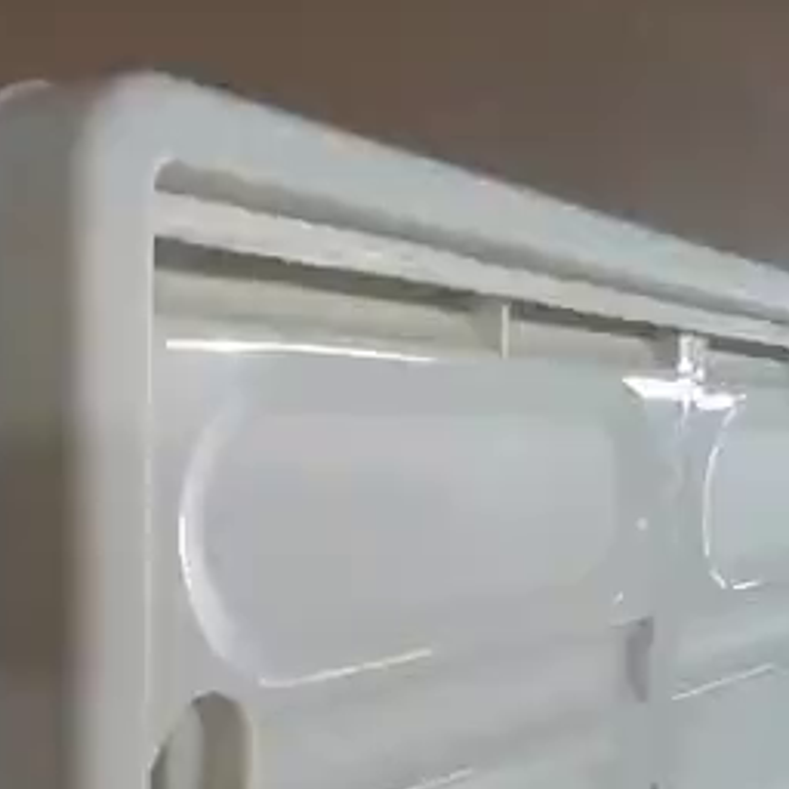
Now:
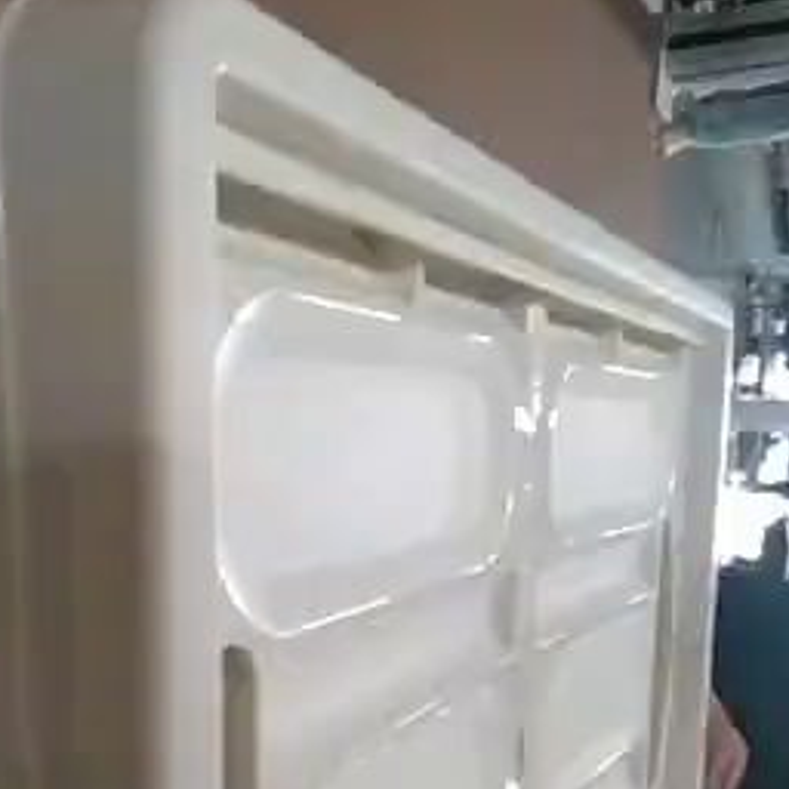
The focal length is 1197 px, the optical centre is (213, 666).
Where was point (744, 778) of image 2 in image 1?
out of view
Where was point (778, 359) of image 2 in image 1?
out of view
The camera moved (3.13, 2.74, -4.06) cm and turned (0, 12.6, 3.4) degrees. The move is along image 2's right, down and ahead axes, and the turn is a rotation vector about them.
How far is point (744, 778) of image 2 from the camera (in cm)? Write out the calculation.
Match in image 1: out of view, so can't triangulate
Depth: about 145.8 cm
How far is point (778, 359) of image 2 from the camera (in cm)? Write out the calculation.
Match in image 1: out of view, so can't triangulate
Depth: about 657.8 cm
